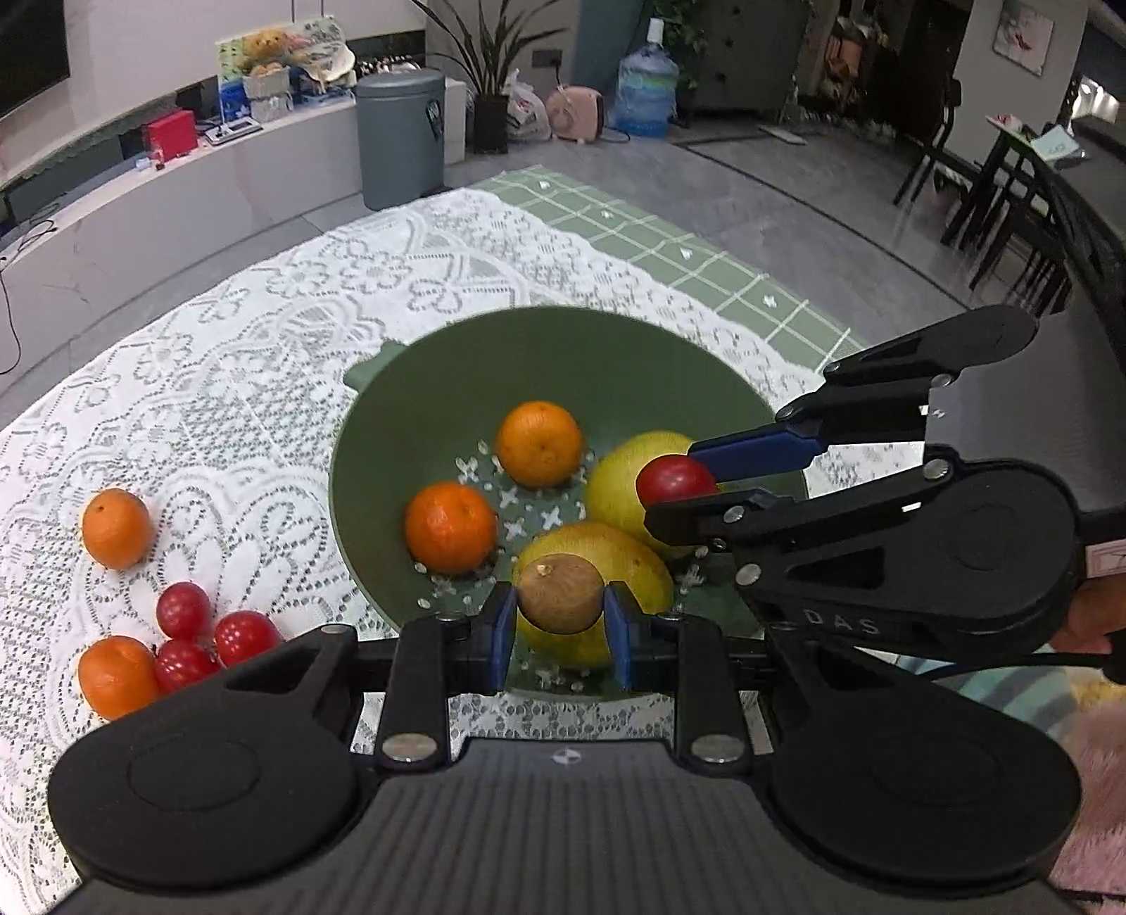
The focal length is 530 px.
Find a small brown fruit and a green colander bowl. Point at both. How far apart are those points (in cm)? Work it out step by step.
Small brown fruit: at (561, 585), depth ≈ 15.0 cm
Green colander bowl: at (428, 411), depth ≈ 25.0 cm
Gap in the image plane ≈ 9.1 cm
Depth gap = 25.0 - 15.0 = 10.0 cm
Distance = √(gap in the image plane² + depth gap²) = √(9.1² + 10.0²) = 13.5 cm
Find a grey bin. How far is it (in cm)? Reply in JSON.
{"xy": [400, 109], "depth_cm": 106.2}
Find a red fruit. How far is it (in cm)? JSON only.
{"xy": [244, 633], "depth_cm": 19.5}
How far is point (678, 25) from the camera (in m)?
1.694
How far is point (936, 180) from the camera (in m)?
2.171
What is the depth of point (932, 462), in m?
0.107
